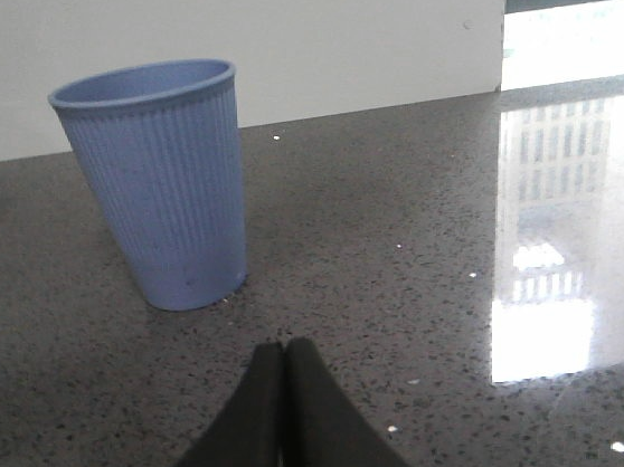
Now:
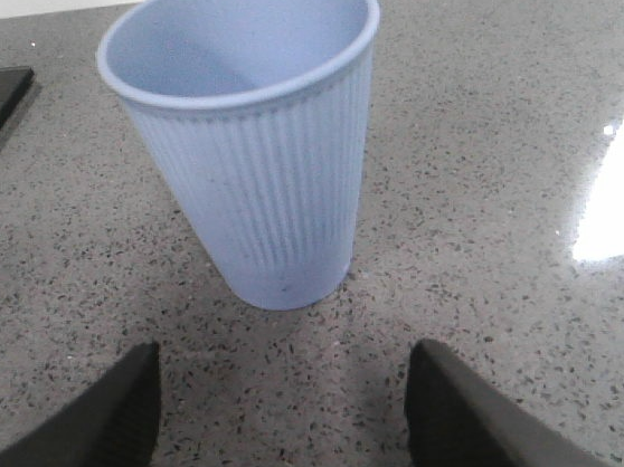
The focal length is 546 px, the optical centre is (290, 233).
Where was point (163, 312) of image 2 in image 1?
[91, 323]
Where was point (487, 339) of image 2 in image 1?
[344, 306]
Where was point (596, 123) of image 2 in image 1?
[430, 188]
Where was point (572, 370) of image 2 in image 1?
[403, 315]
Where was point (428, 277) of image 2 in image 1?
[304, 279]
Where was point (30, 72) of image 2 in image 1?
out of view
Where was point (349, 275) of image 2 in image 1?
[244, 284]
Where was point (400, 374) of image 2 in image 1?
[278, 334]
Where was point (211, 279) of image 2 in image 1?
[132, 299]
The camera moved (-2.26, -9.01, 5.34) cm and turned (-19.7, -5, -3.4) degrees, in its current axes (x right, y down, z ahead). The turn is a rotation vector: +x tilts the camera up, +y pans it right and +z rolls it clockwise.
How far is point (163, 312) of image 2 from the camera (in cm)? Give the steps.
Same point in image 1: (91, 323)
Lens distortion: small
Without the rotation = (91, 323) rotated by (19.7, 5, 3.4) degrees = (143, 123)
Parallax in y = 123 − 312 = -189 px
Pixels from centre = 123 − 233 = -110 px
Depth = (focal length × move down − pixels from centre × move ahead) / parallax = (546 × (-9.01) − (-110) × 5.34) / (-189) = (-4919.46 − (-587.4)) / (-189) = -4332.06 / (-189) = 22.9 cm
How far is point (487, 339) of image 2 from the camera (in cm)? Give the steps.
Same point in image 1: (344, 306)
Lens distortion: small
Without the rotation = (344, 306) rotated by (19.7, 5, 3.4) degrees = (395, 120)
Parallax in y = 120 − 339 = -219 px
Pixels from centre = 120 − 233 = -113 px
Depth = (focal length × move down − pixels from centre × move ahead) / parallax = (546 × (-9.01) − (-113) × 5.34) / (-219) = (-4919.46 − (-603.42)) / (-219) = -4316.04 / (-219) = 19.7 cm
